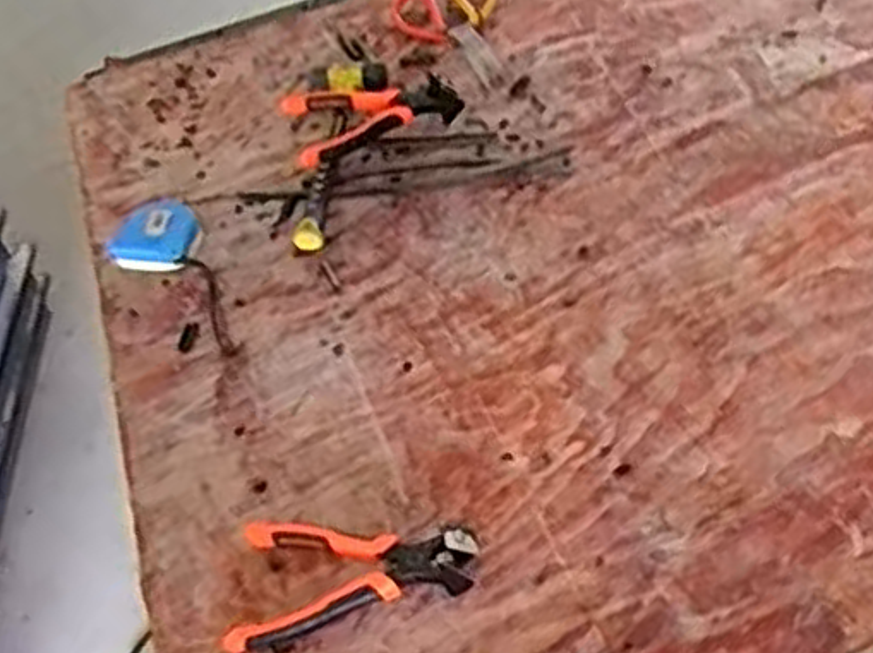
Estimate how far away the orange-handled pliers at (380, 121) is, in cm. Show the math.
Edges: (298, 156), (463, 100)
Actual size across the line of sight ≈ 17.5 cm
Size in the image = √((463 − 298)² + (156 − 100)²) = 174 px
Focal length ≈ 1100 px
Distance = focal length × actual size / size in the image = 1100 × 17.5 / 174 = 110.6 cm
